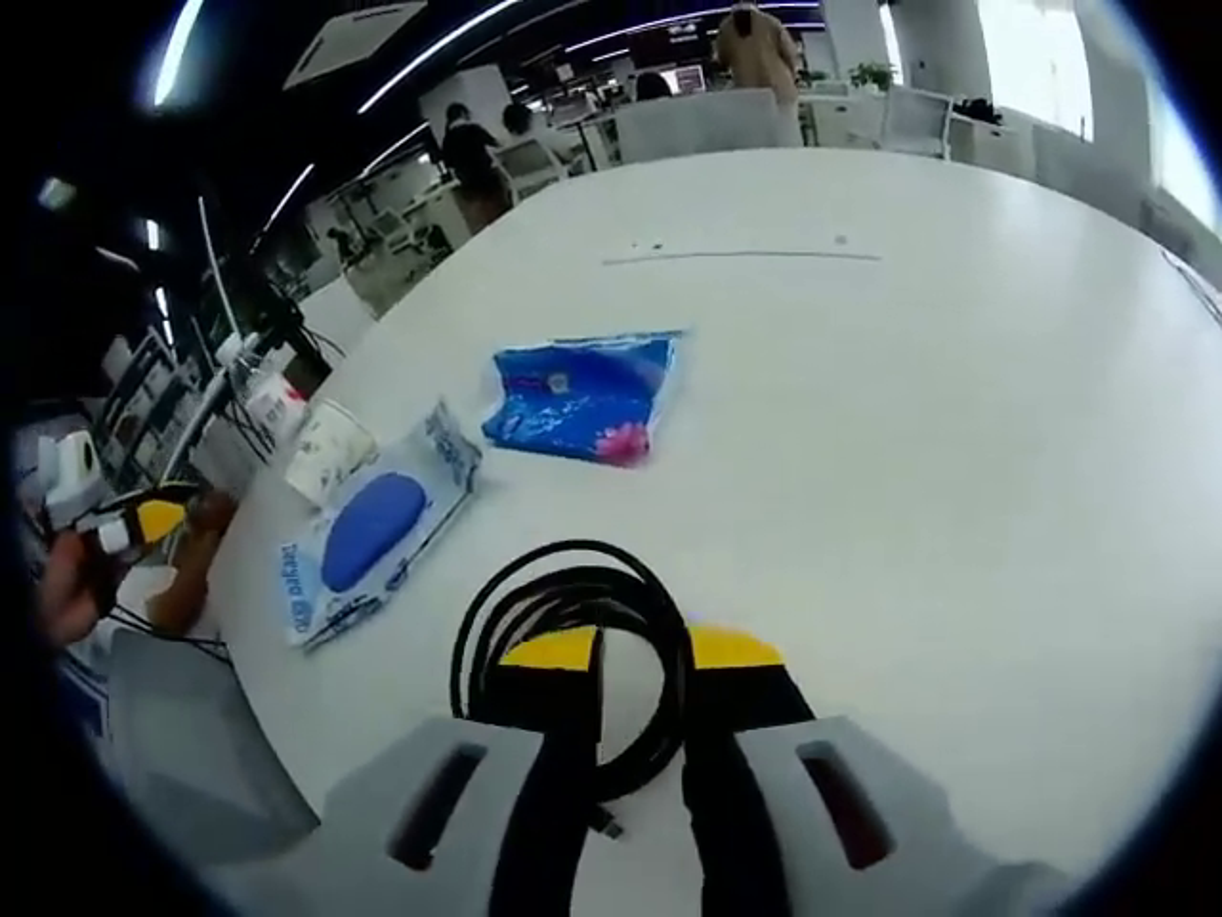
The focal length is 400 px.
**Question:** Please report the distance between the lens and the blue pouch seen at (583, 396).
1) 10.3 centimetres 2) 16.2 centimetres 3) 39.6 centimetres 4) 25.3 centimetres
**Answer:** 4

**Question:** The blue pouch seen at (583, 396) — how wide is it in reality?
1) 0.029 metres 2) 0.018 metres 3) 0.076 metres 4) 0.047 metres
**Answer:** 3

